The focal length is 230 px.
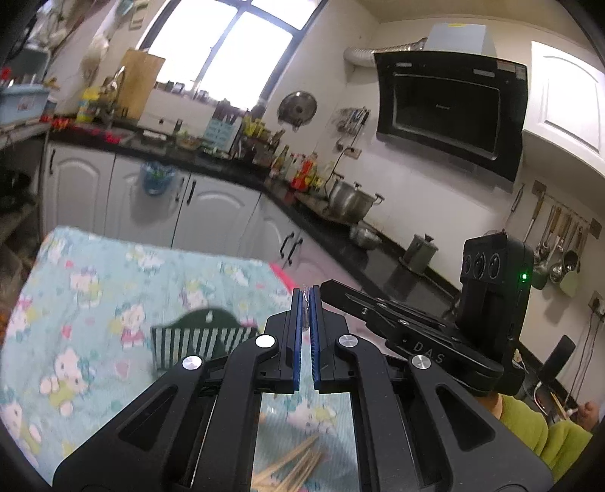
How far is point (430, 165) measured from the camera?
3.588 ft

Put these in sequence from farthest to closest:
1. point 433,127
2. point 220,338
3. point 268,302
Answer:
point 433,127 → point 268,302 → point 220,338

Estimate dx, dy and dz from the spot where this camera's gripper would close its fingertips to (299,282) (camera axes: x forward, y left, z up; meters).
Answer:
(0.791, 0.009, -0.127)

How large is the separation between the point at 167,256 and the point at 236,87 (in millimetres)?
1448

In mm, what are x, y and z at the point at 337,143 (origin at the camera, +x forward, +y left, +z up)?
(1655, -269, 747)

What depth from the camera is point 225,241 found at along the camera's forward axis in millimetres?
1298

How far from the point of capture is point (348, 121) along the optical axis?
1.580 metres

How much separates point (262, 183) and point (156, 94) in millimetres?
993

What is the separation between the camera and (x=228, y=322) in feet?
1.055

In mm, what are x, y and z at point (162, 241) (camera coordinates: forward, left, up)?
(1101, 757, -1)

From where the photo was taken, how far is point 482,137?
28.76 inches

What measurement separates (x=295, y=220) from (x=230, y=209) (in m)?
0.435

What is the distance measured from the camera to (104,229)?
2.881ft

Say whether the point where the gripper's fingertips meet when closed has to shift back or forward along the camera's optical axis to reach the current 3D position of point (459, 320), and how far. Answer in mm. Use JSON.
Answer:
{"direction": "forward", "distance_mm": 28}

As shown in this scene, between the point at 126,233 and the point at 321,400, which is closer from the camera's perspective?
the point at 321,400

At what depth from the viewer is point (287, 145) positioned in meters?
1.714

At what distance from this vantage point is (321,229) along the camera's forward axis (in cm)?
88.1

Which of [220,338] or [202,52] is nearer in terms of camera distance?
[220,338]

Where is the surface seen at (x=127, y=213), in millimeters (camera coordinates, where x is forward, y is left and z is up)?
(920, 870, 139)

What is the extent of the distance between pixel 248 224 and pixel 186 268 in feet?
2.474

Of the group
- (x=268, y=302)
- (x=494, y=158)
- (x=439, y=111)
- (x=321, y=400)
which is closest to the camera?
(x=321, y=400)

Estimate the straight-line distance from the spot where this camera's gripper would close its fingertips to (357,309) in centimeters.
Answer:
4.8

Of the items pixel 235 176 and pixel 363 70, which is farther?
pixel 363 70

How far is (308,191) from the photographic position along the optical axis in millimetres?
1531

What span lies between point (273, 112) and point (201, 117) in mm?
545

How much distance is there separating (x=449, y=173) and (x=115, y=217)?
1714mm

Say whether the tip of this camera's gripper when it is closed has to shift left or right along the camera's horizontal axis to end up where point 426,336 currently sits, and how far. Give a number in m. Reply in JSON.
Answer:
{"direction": "right", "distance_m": 0.065}
